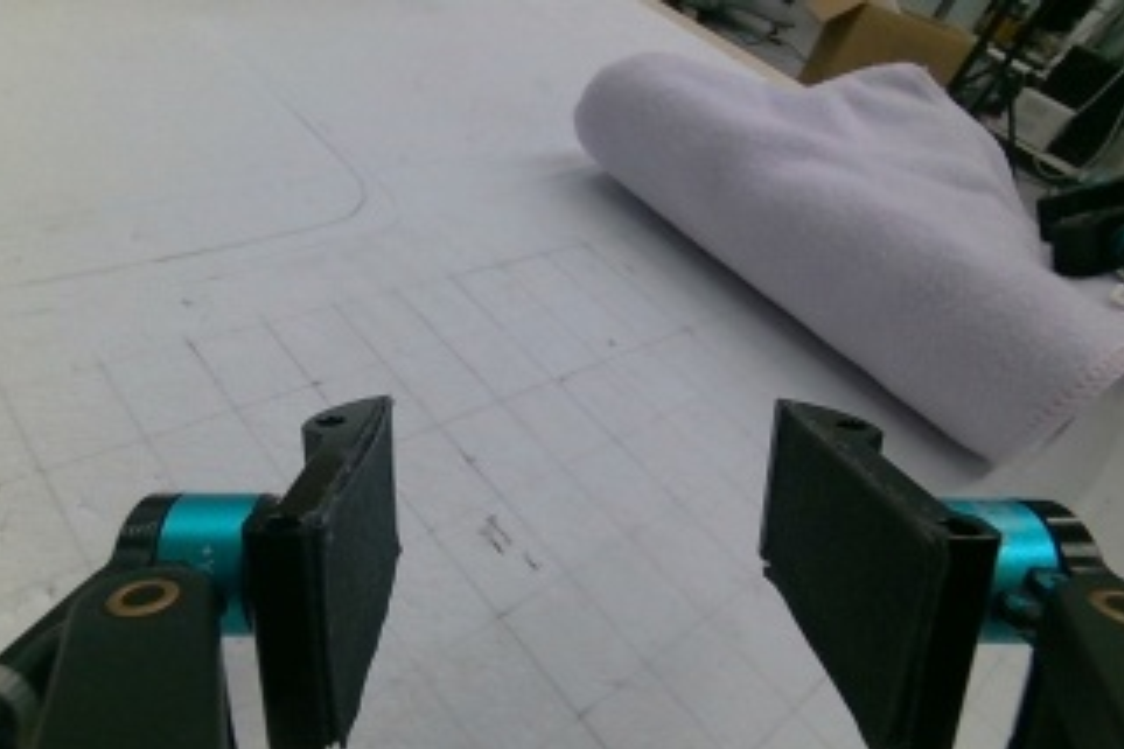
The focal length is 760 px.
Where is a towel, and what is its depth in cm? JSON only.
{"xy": [835, 183], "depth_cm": 23.9}
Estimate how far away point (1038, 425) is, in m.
0.20
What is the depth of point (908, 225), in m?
0.23
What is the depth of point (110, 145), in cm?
22.6
